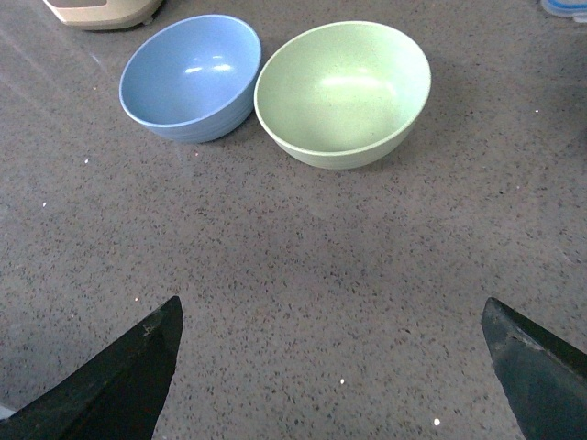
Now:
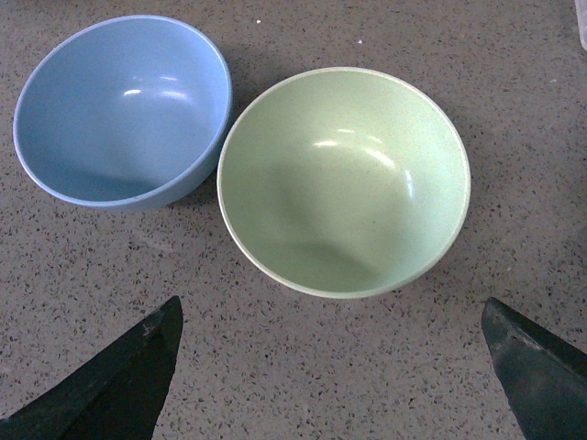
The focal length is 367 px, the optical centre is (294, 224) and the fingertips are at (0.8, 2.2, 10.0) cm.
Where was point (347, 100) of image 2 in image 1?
[343, 45]
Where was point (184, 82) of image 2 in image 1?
[228, 58]
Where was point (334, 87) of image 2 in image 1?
[333, 37]
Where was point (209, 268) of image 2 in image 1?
[252, 180]
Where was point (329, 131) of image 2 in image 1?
[334, 71]
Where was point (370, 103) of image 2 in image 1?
[359, 45]
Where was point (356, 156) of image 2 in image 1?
[355, 86]
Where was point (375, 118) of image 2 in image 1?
[365, 55]
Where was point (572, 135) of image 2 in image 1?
[527, 57]
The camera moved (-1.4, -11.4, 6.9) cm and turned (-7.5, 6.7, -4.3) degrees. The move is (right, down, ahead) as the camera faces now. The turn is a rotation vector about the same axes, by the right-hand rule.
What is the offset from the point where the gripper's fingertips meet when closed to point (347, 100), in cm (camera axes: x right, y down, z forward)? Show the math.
Same point in image 1: (343, 45)
Lens distortion: small
Corrected for the turn = (343, 45) rotated by (7.5, -6.7, 4.3) degrees = (318, -13)
Shift in y = -13 - 100 = -113 px
Pixels from centre = -13 - 224 = -237 px
Depth = (focal length · move down - pixels from centre · move ahead) / shift = (367 · (-11.4) - (-237) · 6.9) / (-113) = (-4183.8 - (-1635.3)) / (-113) = -2548.5 / (-113) = 22.6 cm
Right of the camera = (x - centre x) · depth / focal length = (347 - 294) · 22.6 / 367 = 3.3 cm
Down from the camera = (y - centre y) · depth / focal length = (100 - 224) · 22.6 / 367 = -7.6 cm
Offset = (right, down, depth) - fingertips = (3.3, -7.6, 22.6) - (0.8, 2.2, 10.0) = (2.5, -9.8, 12.6) cm
If I closed now, would that point be between the fingertips? no
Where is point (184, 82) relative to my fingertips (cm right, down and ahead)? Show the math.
Same point in image 1: (228, 58)
Lens distortion: small
Corrected for the turn = (228, 58) rotated by (7.5, -6.7, 4.3) degrees = (192, -16)
Shift in y = -16 - 82 = -98 px
Pixels from centre = -16 - 224 = -240 px
Depth = (focal length · move down - pixels from centre · move ahead) / shift = (367 · (-11.4) - (-240) · 6.9) / (-98) = (-4183.8 - (-1656)) / (-98) = -2527.8 / (-98) = 25.8 cm
Right of the camera = (x - centre x) · depth / focal length = (184 - 294) · 25.8 / 367 = -7.7 cm
Down from the camera = (y - centre y) · depth / focal length = (82 - 224) · 25.8 / 367 = -10.0 cm
Offset = (right, down, depth) - fingertips = (-7.7, -10.0, 25.8) - (0.8, 2.2, 10.0) = (-8.5, -12.2, 15.8) cm
If I closed now, would that point be between the fingertips? no
